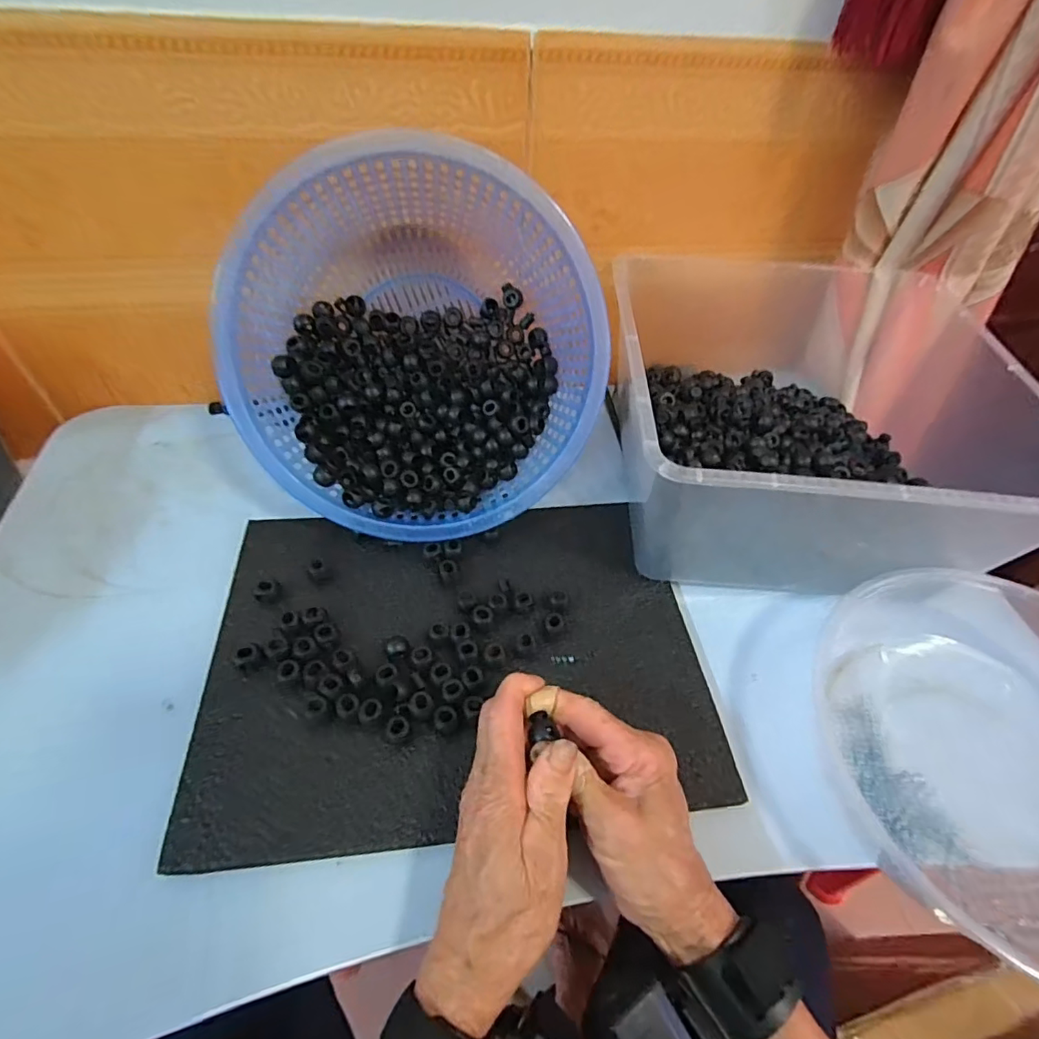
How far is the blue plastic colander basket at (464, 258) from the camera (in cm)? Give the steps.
Edge pixels: (410, 130), (412, 542)
Real size: about 33.7 cm
Size in pixels = sqrt((412 - 410)^2 + (542 - 130)^2) = 412 px
Focal length: about 540 px
Depth = focal length * real size / size in pixels = 540 * 33.7 / 412 = 44.2 cm
